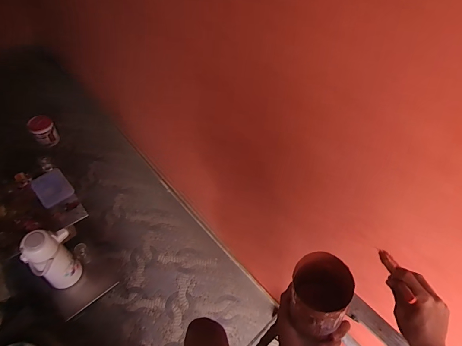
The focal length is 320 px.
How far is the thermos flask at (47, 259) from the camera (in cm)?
149.2
